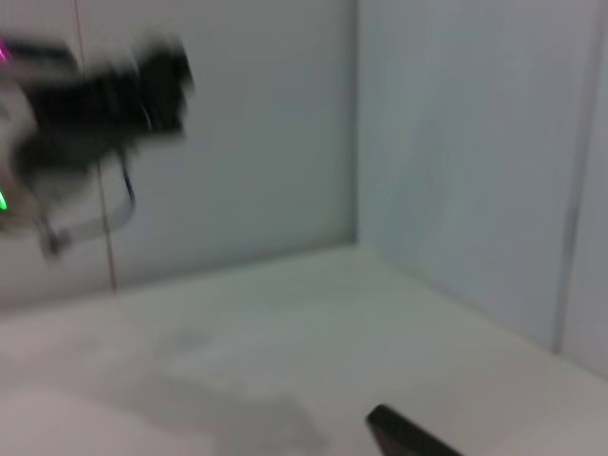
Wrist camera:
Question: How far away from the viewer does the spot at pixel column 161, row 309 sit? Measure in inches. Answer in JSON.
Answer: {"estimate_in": 26.3}

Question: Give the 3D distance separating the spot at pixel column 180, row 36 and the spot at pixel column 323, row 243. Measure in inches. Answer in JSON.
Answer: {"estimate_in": 14.2}

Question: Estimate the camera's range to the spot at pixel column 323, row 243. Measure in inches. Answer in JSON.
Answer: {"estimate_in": 34.8}

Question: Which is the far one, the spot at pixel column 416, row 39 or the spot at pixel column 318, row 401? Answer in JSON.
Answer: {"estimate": "spot at pixel column 416, row 39"}

